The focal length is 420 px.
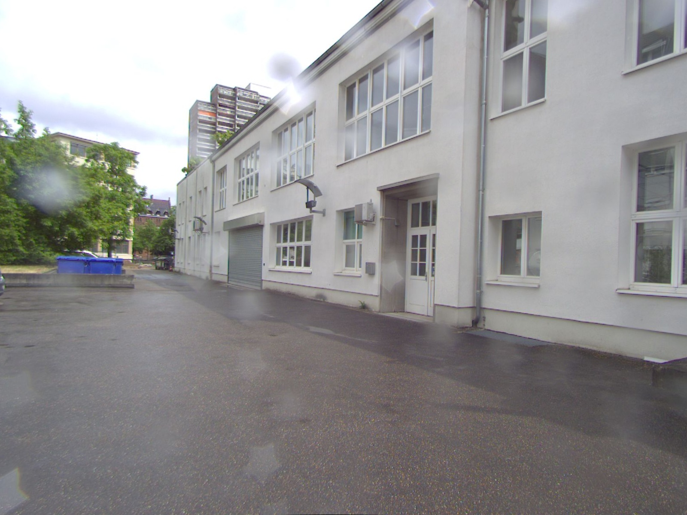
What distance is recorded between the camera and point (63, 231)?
80.1ft

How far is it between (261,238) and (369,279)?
9.76m

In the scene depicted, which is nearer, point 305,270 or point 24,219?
point 305,270

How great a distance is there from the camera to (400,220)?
12.6 meters

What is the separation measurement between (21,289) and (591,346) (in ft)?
57.9

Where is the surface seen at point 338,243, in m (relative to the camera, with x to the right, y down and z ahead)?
(-0.19, -0.47, 14.86)

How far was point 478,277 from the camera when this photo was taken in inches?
384

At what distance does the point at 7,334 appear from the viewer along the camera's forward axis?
23.8 ft

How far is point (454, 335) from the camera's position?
9730 mm

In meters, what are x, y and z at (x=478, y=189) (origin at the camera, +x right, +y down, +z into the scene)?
(3.11, -1.52, 9.83)

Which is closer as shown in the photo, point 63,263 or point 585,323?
point 585,323

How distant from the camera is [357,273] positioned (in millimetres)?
13242

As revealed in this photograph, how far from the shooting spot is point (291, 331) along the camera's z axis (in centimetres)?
1834

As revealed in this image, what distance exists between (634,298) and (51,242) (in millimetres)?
28109

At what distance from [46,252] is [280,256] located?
50.4ft

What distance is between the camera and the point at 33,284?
15892 millimetres

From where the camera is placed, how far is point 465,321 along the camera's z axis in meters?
9.93

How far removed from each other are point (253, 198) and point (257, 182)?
875 millimetres

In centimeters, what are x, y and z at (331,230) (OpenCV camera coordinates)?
(-43, -92, 1478)

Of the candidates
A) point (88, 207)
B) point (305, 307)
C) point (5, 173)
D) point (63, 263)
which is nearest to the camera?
point (305, 307)

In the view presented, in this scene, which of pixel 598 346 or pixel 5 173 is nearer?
pixel 598 346

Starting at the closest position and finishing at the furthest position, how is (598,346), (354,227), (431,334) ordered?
(598,346) → (431,334) → (354,227)

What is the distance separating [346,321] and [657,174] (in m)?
8.41
